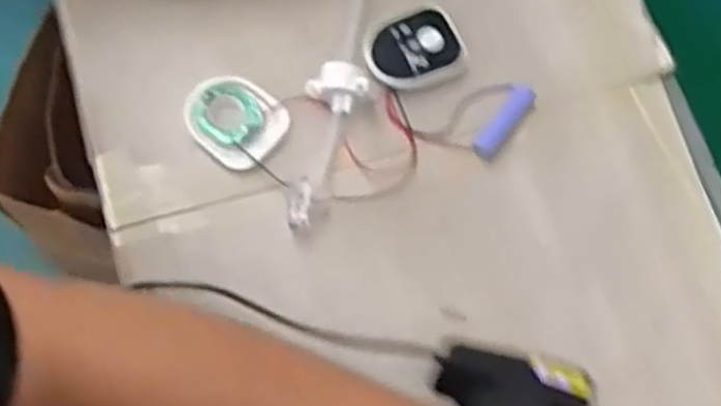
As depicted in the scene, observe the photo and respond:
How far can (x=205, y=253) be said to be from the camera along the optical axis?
462mm

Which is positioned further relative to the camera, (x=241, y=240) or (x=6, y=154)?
(x=6, y=154)

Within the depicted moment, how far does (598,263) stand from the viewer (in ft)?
1.528

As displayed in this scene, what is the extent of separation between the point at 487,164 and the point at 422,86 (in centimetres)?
6.1

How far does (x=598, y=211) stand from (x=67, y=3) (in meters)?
0.343

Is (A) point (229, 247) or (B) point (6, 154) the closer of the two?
(A) point (229, 247)

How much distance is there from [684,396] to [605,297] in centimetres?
6.8

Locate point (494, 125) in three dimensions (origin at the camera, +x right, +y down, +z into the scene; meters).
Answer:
(0.078, -0.045, 0.481)

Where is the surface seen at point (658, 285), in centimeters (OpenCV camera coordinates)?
(16.7, 4.6, 46.2)

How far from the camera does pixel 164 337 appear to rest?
0.348 meters

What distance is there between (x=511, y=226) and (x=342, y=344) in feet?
0.446

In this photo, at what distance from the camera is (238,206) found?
1.549 feet

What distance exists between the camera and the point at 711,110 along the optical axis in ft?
2.018

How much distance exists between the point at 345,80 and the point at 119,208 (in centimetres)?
14.8

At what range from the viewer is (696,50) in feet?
2.077

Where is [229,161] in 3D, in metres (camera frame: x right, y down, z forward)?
(-0.075, -0.024, 0.479)

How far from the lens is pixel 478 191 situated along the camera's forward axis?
47.8cm

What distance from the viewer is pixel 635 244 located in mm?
468

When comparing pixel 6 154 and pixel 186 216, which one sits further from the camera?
pixel 6 154

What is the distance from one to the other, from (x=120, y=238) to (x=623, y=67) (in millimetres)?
312

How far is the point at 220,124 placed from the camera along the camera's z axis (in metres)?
0.485
